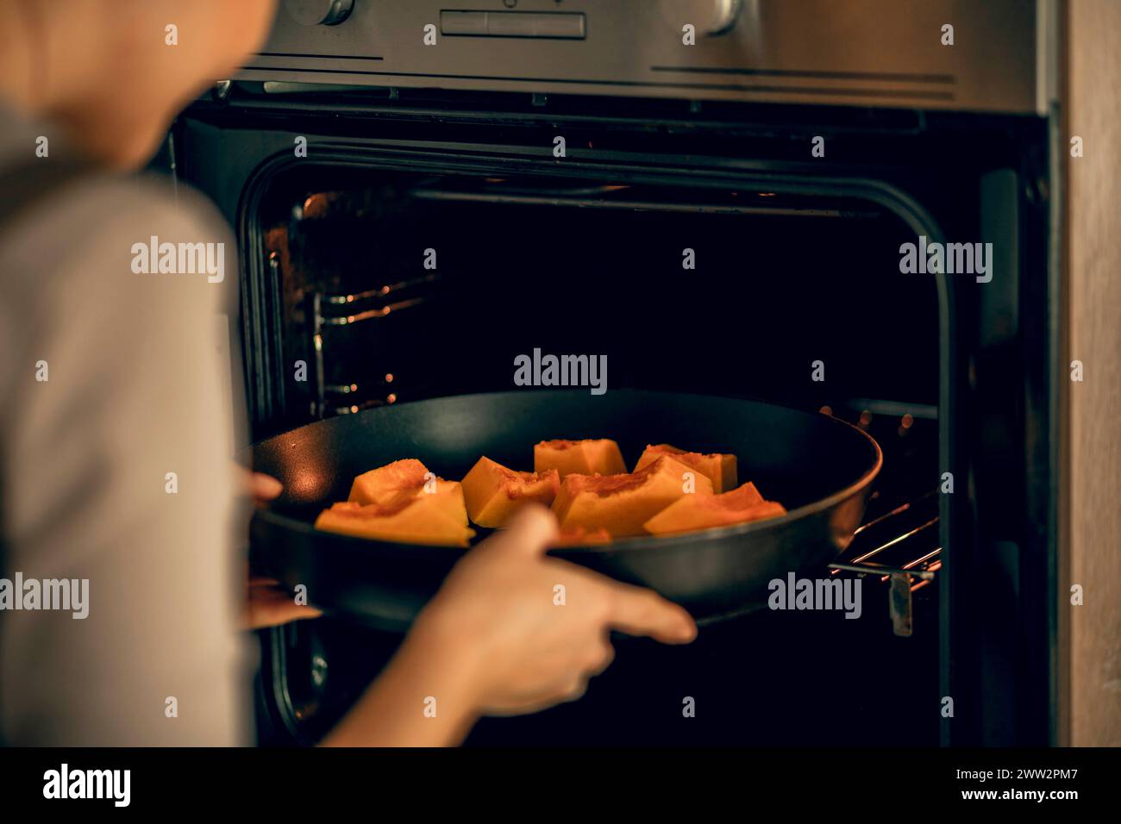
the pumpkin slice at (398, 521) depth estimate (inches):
34
